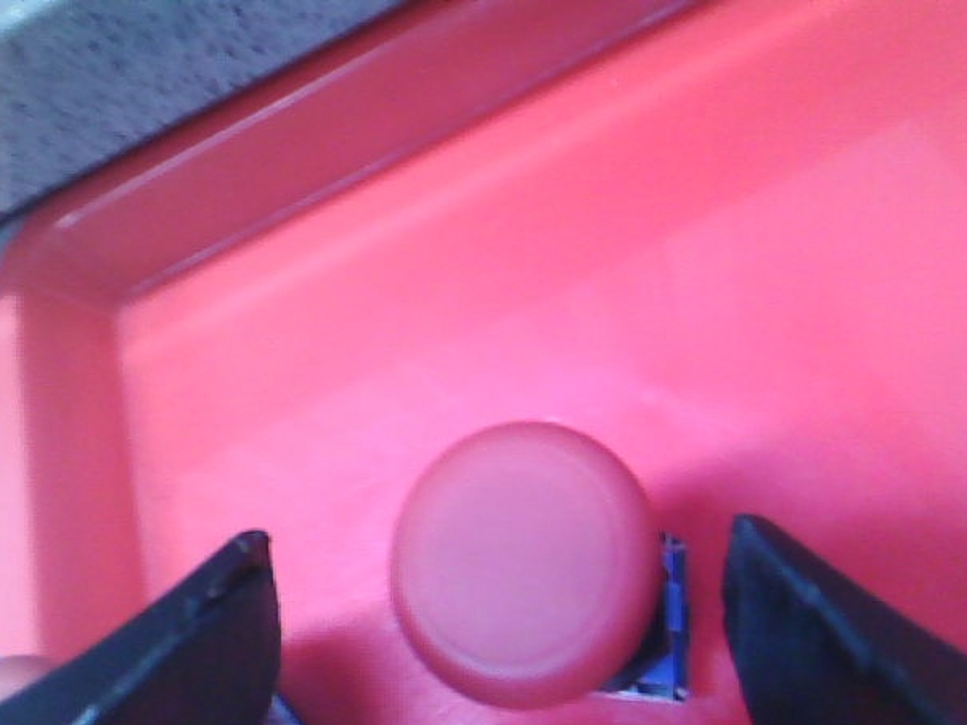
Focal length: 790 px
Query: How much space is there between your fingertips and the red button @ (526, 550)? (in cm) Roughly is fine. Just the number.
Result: 1
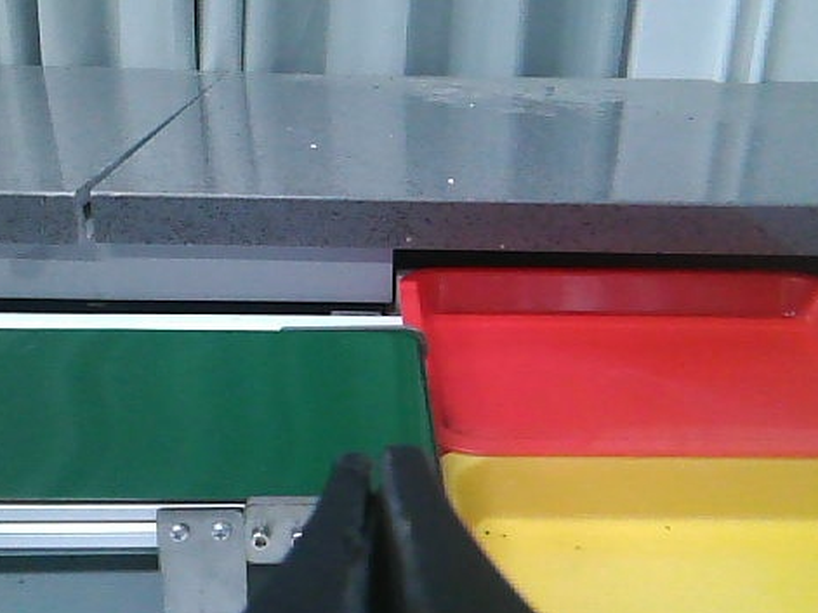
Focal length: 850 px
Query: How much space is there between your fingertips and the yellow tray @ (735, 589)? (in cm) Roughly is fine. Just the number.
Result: 32
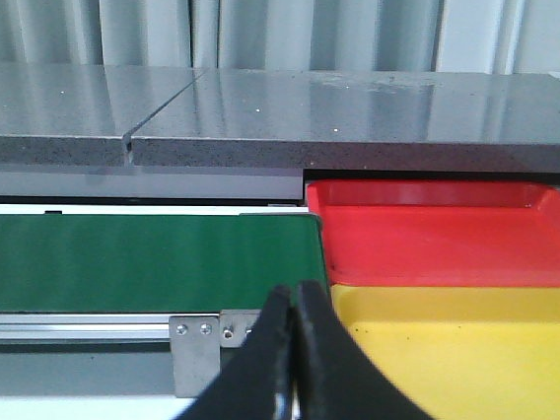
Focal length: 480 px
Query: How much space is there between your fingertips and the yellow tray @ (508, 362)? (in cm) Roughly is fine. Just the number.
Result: 33
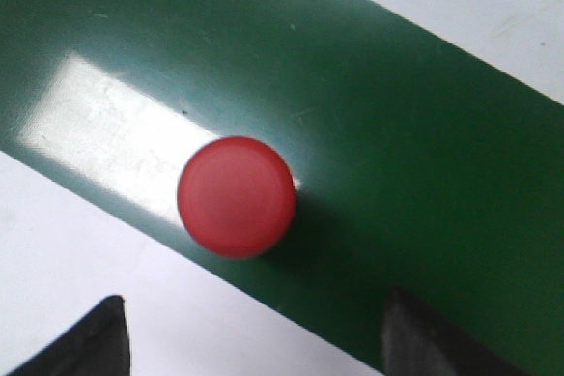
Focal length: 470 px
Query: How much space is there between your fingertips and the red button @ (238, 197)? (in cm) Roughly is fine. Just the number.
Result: 4
